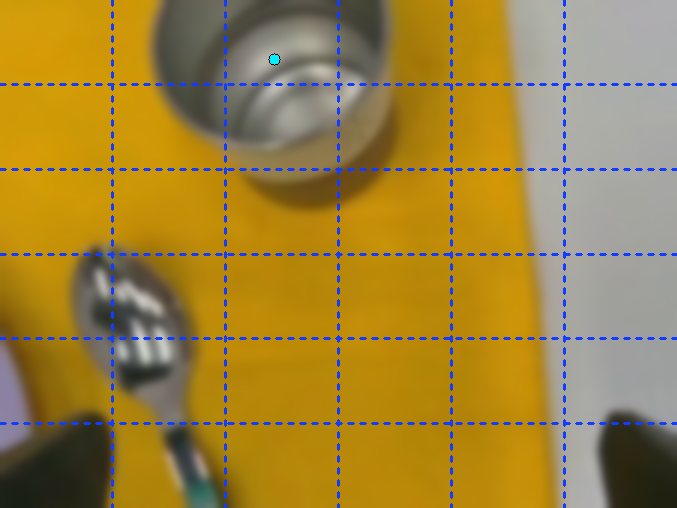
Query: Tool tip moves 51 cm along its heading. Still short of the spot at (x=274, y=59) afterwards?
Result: No
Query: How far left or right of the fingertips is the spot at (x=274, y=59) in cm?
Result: Left 3.5 cm
